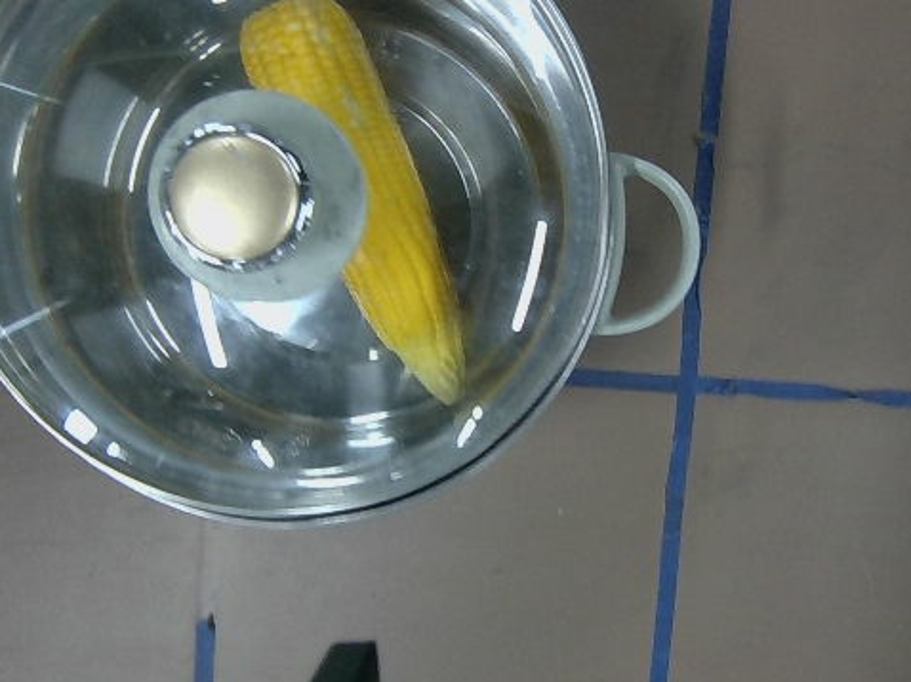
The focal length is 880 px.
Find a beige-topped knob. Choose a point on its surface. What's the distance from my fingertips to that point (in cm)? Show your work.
Where the fingertips would meet: pixel (645, 660), depth ≈ 16.0 cm
Beige-topped knob: pixel (233, 187), depth ≈ 26.5 cm
Ahead = object depth − fingertip depth = 26.5 − 16.0 = 10.5 cm
Right of the fingertips ≈ -11.7 cm
Down from the fingertips ≈ -10.3 cm
Total distance = √(ahead² + right² + down²) = √(10.5² + (-11.7)² + (-10.3)²) = 18.8 cm
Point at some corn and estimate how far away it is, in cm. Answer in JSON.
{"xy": [300, 44], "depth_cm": 35.6}
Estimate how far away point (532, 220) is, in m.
0.377
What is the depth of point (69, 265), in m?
0.343
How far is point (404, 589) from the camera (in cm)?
47.8
